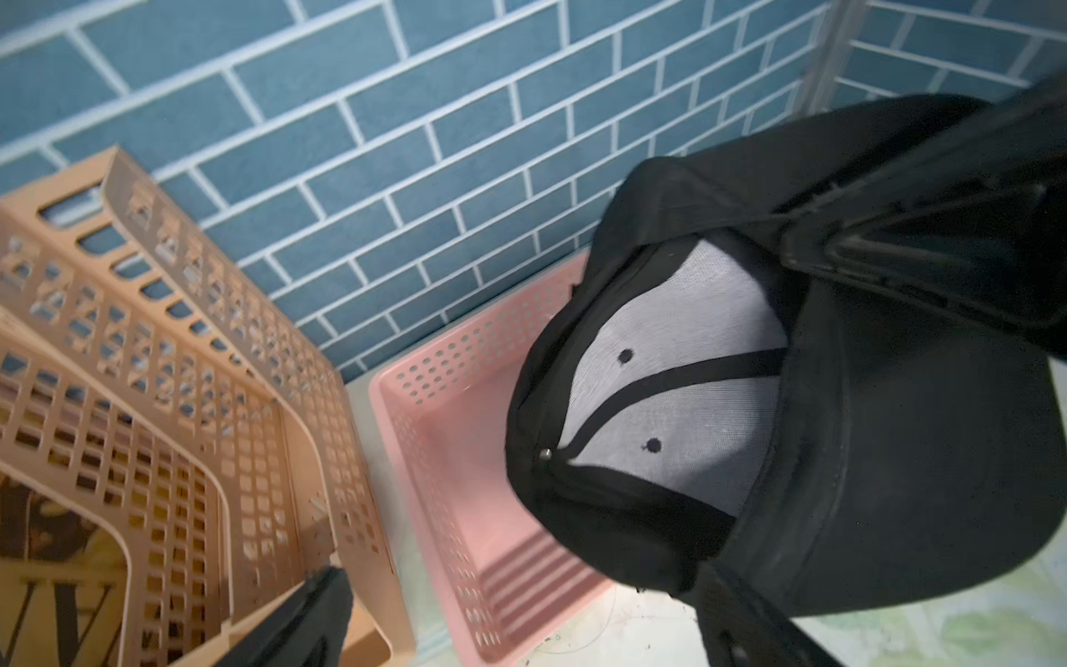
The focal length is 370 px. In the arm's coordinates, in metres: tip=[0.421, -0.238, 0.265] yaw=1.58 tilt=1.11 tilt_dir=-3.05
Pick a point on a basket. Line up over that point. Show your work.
Basket: pixel (175, 418)
Where the gripper would land: (568, 620)
Error right in the picture ≈ -0.301 m
Error up in the picture ≈ 0.126 m
Picture right, in the arm's axes = (cos(yaw), sin(yaw)) = (cos(1.58), sin(1.58)) = (-0.009, 1.000)
Picture up, in the arm's axes = (-sin(yaw), cos(yaw)) = (-1.000, -0.009)
Move = error right × picture right + error up × picture up = -0.301 × (-0.009, 1.000) + 0.126 × (-1.000, -0.009) = (-0.123, -0.302) m
Target = tip + move = (0.421, -0.238) + (-0.123, -0.302) = (0.298, -0.540) m
Distance to move = √((-0.123)² + (-0.302)²) = 0.326 m
Lined up before the move (within 0.02 m)? 0.326 ≥ 0.02, so no
